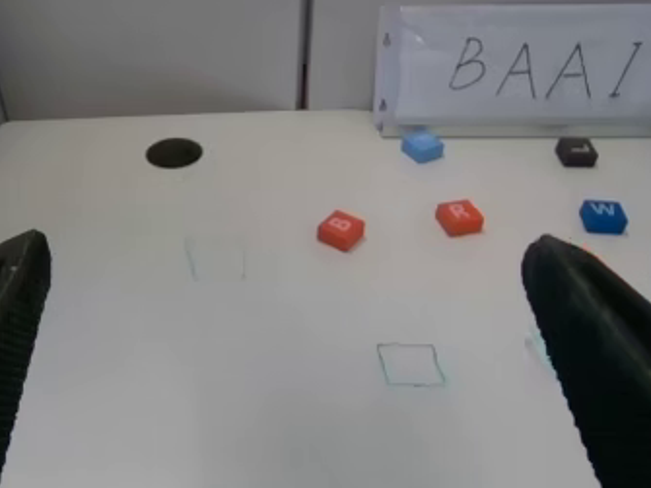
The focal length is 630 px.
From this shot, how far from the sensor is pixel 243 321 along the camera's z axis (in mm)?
471

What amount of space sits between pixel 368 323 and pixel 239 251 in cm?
12.8

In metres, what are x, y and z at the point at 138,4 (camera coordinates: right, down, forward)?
(-0.193, -0.247, 0.637)

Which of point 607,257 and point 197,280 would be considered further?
point 607,257

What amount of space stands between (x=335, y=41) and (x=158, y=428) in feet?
1.51

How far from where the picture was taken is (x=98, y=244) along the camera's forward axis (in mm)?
526

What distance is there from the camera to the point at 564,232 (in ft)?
1.92

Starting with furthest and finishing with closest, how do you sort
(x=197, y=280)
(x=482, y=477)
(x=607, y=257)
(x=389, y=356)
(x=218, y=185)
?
1. (x=218, y=185)
2. (x=607, y=257)
3. (x=197, y=280)
4. (x=389, y=356)
5. (x=482, y=477)

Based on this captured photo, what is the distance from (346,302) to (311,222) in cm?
10.3

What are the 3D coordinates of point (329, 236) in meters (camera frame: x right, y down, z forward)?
(0.002, -0.006, 0.541)

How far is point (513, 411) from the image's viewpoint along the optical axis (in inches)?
17.01

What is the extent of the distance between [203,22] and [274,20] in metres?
0.07

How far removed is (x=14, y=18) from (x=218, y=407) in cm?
48.6

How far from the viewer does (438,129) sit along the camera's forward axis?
2.277 ft

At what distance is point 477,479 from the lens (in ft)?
1.28

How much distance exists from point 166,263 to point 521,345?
28.3 cm

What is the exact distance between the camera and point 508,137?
2.308ft

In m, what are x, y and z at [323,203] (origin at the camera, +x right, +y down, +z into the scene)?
(-0.004, -0.038, 0.594)

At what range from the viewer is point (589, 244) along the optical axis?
57.6cm

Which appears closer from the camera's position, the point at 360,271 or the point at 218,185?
the point at 360,271

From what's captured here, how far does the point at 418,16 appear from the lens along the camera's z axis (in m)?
0.67

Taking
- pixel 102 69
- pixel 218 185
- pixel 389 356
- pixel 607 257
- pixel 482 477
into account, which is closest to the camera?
pixel 482 477

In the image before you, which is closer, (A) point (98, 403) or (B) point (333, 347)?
(A) point (98, 403)
